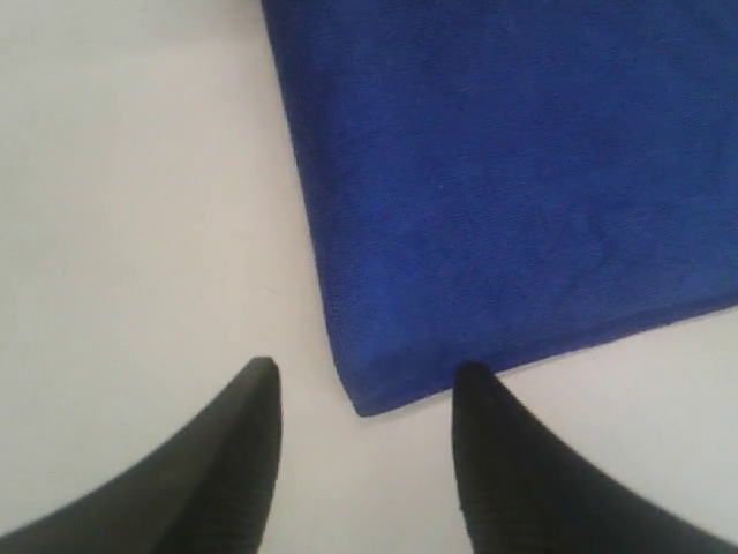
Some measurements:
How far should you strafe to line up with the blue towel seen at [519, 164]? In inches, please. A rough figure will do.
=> Right: 2 in.
